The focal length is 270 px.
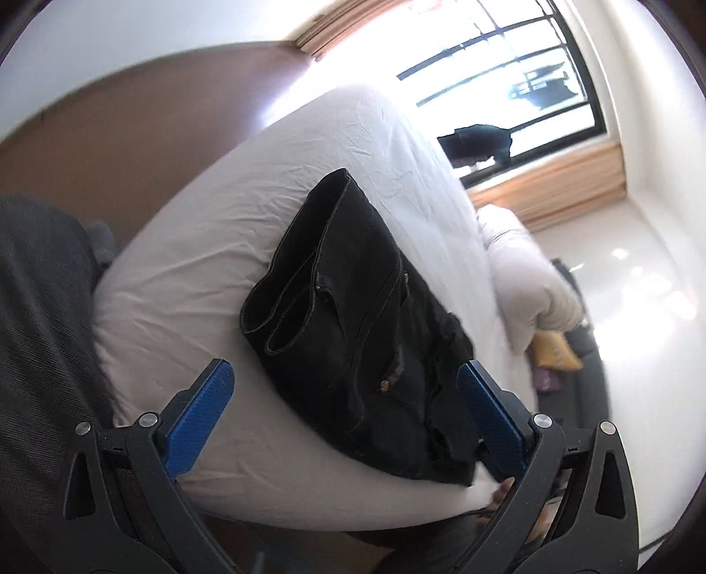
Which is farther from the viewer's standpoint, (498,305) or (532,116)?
(532,116)

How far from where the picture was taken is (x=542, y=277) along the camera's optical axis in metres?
1.027

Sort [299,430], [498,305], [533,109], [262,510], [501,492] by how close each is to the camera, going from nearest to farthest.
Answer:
1. [262,510]
2. [299,430]
3. [501,492]
4. [498,305]
5. [533,109]

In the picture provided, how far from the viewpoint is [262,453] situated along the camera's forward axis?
122 millimetres

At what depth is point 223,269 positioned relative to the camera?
142 millimetres

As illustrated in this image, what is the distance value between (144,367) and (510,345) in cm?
136.8

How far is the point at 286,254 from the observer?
168mm

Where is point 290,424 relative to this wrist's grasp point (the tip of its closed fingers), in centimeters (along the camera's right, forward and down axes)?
(-3.5, 1.2, 4.7)

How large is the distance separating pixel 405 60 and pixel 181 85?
2247 mm

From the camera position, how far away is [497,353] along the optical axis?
767mm

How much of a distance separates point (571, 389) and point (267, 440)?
2008 mm

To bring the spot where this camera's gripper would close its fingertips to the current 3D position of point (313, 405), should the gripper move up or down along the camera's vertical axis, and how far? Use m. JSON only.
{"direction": "down", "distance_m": 0.034}

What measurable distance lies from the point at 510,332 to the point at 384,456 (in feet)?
3.861

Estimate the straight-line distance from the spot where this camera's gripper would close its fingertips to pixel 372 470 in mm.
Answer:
126

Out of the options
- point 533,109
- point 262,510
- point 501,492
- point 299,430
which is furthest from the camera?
point 533,109

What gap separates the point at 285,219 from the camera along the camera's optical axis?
7.53 inches

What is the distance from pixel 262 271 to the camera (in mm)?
162

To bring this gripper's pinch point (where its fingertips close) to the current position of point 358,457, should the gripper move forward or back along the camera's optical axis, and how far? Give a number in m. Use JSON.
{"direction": "forward", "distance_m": 0.042}

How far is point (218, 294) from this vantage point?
135 mm

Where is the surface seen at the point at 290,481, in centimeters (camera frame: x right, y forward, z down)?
(-3.5, 12.7, 11.4)

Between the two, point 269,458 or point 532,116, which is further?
point 532,116

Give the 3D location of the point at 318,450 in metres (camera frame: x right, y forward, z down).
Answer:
(-0.020, 0.151, 0.106)

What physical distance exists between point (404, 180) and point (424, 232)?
0.326 ft

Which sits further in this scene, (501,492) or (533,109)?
(533,109)

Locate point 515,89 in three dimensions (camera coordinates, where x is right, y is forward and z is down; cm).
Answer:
(173.1, 188.7, -203.9)

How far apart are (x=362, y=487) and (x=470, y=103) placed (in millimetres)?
3186

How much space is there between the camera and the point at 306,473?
13.7 cm
